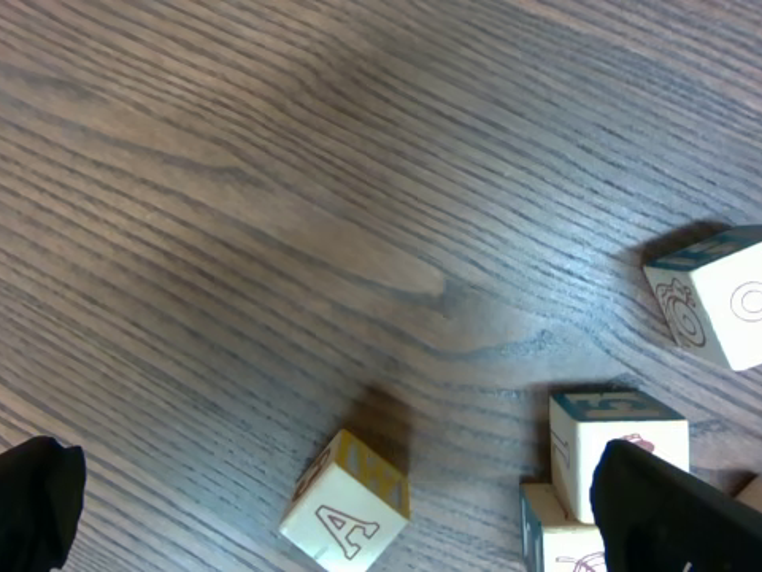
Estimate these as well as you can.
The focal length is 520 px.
In which direction and by how much should the end effector translate sideways to align with the cube at [737, 286]? Tell me briefly.
Best guess: 11.3 centimeters to the right.
Would the cube at [737, 286] remain out ahead of the end effector after it moves 10 centimeters forward? True or false?
false
in gripper-cam coordinates, is the cube at [737, 286] an up move or a down move? Tell me briefly.
Up, toward the cube at [737, 286].
